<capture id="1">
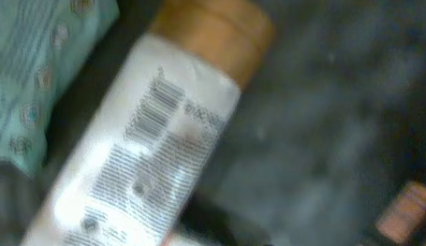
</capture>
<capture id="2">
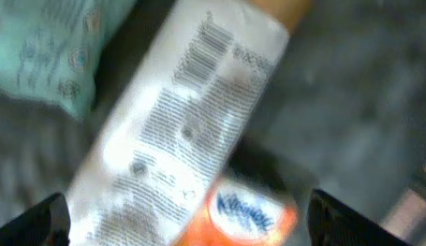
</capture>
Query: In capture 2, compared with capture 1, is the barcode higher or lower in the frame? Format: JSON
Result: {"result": "higher"}
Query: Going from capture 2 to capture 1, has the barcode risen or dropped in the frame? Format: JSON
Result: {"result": "dropped"}
